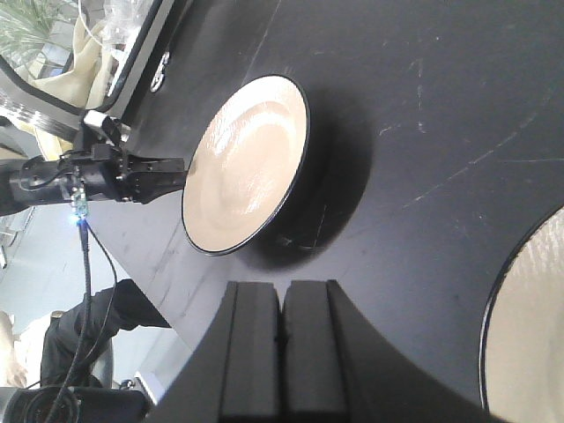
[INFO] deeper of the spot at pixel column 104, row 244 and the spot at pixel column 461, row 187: the spot at pixel column 104, row 244
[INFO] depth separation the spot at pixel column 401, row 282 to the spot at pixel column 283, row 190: 98 millimetres
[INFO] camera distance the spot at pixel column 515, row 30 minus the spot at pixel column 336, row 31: -182 millimetres
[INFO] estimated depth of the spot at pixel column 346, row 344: 85 millimetres
